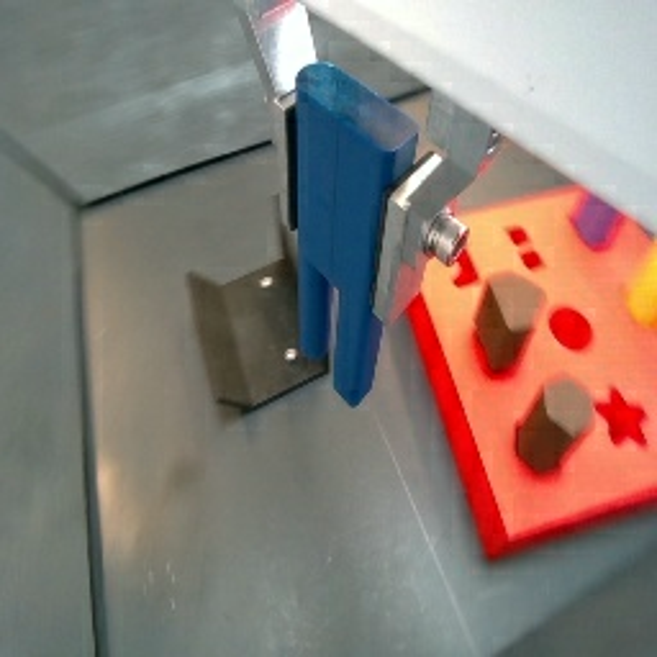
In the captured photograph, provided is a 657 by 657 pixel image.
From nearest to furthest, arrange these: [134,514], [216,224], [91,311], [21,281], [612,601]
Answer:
[612,601] → [134,514] → [21,281] → [91,311] → [216,224]

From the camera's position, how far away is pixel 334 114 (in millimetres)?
111

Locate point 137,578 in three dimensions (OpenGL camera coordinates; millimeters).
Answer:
(-143, -145, -310)

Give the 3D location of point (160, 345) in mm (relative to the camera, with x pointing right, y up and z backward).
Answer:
(-164, -11, -409)

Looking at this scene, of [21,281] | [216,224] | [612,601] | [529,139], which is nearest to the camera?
[529,139]

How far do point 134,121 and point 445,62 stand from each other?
1.732 ft

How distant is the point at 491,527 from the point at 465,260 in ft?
0.590

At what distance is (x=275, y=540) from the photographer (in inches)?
12.60

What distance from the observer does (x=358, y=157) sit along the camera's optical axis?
0.110 meters

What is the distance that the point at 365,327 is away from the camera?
5.64 inches

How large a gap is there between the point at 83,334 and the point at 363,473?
0.308m

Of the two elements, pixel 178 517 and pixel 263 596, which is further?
pixel 178 517

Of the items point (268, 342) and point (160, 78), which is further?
point (160, 78)

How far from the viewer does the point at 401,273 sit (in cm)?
11.9

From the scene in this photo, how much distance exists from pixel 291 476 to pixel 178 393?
0.127m

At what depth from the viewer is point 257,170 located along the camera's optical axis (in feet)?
1.734

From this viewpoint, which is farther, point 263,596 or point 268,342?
point 268,342

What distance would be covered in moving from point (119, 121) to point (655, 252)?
1.887 feet

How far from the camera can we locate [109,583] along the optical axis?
1.016 feet

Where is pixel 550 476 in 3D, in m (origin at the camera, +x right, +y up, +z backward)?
(0.164, -0.078, -0.285)

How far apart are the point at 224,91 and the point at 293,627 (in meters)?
0.480

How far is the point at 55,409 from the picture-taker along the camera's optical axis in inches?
13.77

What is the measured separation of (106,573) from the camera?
12.31 inches
